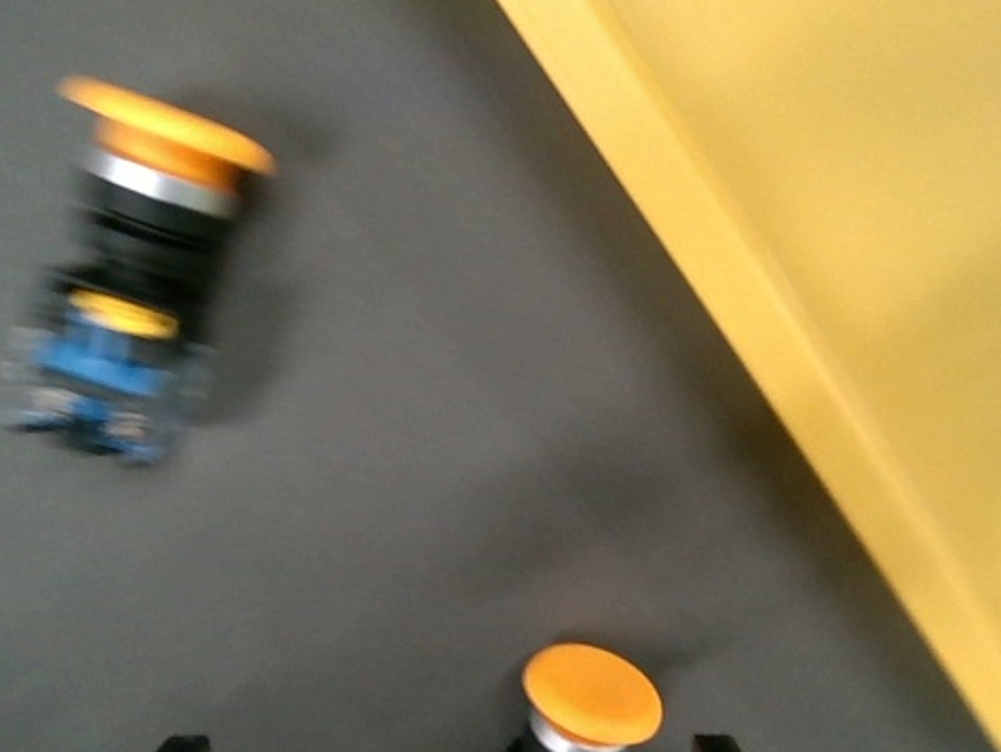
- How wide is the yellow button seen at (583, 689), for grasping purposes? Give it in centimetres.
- 4 cm
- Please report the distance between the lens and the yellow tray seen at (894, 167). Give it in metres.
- 0.20 m
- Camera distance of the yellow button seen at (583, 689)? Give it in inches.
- 9 in
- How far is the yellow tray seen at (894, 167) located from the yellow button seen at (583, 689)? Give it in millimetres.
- 154 mm
